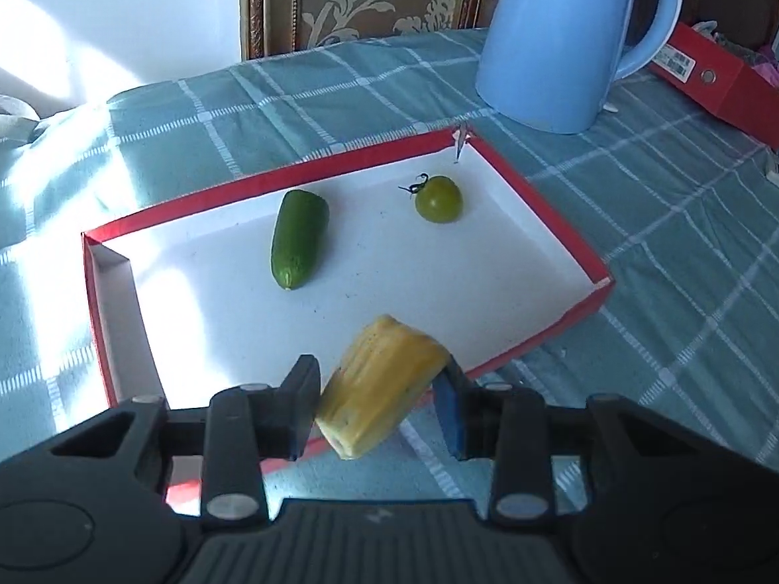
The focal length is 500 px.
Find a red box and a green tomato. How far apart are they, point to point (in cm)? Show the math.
Red box: pixel (732, 81), depth ≈ 52.8 cm
Green tomato: pixel (439, 200), depth ≈ 35.4 cm
Offset across the image ≈ 49.0 cm
Depth offset = 52.8 - 35.4 = 17.4 cm
Straight-line distance = sqrt(offset across the image^2 + depth offset^2) = sqrt(49.0^2 + 17.4^2) = 52.0 cm
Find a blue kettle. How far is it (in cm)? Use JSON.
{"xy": [577, 24], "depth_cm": 42.4}
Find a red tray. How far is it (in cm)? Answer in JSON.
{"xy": [554, 326], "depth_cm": 28.2}
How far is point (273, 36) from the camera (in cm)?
58.7
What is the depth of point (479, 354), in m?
0.296
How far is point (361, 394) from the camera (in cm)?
12.8
